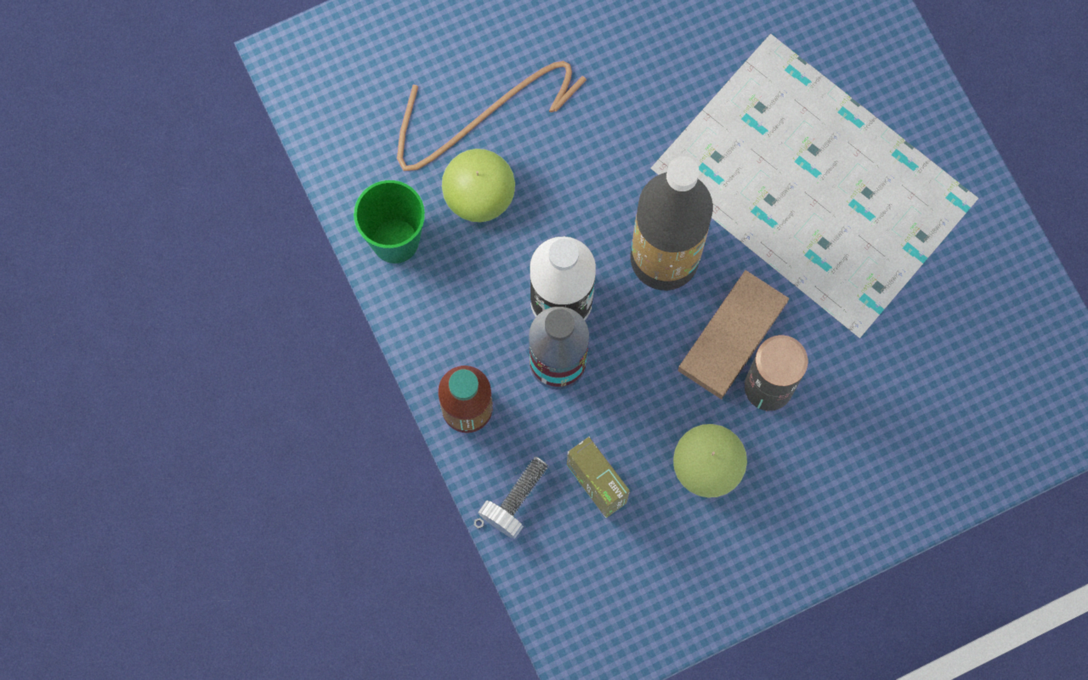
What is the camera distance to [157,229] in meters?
3.30

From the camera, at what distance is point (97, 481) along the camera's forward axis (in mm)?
3206

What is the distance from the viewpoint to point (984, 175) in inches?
92.71

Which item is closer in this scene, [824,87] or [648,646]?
[648,646]

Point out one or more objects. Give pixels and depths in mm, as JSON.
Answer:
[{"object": "bottle", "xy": [671, 226], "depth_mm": 2122}]

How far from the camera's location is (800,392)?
2.30 m

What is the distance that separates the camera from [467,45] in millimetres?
2389

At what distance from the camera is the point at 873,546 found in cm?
225.6

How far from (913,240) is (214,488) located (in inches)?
51.03

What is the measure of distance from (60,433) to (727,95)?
1331 mm

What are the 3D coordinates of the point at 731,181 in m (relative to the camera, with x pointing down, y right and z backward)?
(-0.176, 0.208, -2.352)

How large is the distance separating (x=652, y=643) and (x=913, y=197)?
572 millimetres

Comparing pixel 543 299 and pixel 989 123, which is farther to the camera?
pixel 989 123

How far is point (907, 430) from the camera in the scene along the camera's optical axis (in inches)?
90.01

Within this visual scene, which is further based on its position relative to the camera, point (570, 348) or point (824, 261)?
point (824, 261)

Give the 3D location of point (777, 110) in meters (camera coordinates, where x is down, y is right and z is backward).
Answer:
(-0.256, 0.261, -2.372)

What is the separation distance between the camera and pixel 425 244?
2.33 meters

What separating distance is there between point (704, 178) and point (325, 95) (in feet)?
1.42
